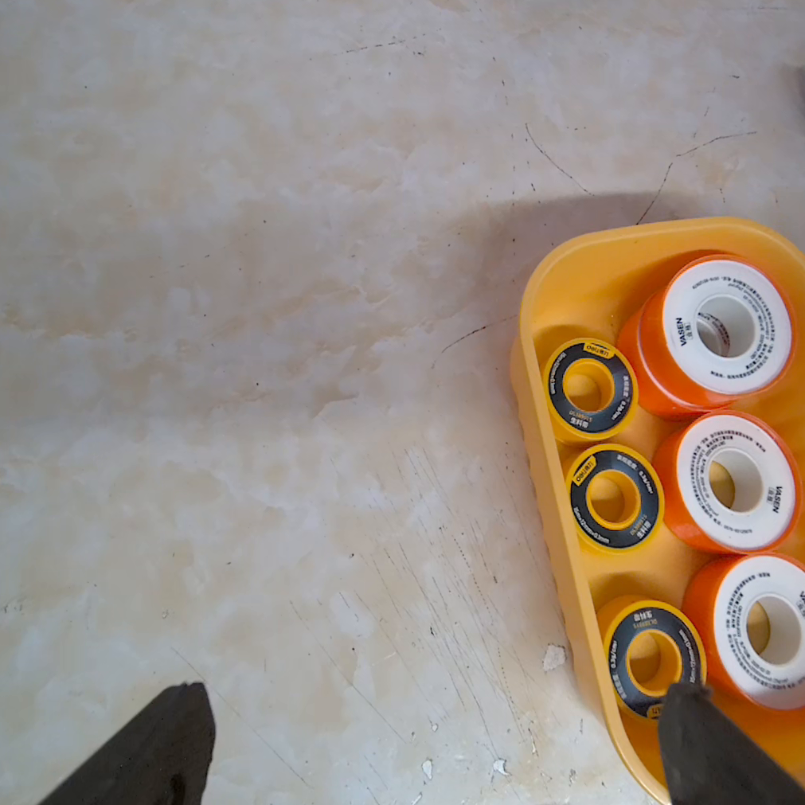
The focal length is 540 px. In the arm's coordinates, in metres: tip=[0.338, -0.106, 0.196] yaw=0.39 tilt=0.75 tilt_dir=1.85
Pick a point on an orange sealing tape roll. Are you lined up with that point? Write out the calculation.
Orange sealing tape roll: at (727, 470)
Where the gripper would land if lowered vertically: (385, 630)
Error right in the image: about 0.184 m
Error up in the image: about 0.076 m
Image right, in the arm's axes = (cos(yaw), sin(yaw)) = (cos(0.39), sin(0.39)) = (0.925, 0.380)
Image up, in the arm's axes = (-sin(yaw), cos(yaw)) = (-0.380, 0.925)
Move = error right * image right + error up * image up = 0.184 * (0.925, 0.380) + 0.076 * (-0.380, 0.925) = (0.141, 0.140) m
Goal = tip + move = (0.338, -0.106) + (0.141, 0.140) = (0.479, 0.034) m
Length of the move = sqrt(0.141^2 + 0.140^2) = 0.199 m
Lined up (within 0.02 m)? 0.199 >= 0.02, so no
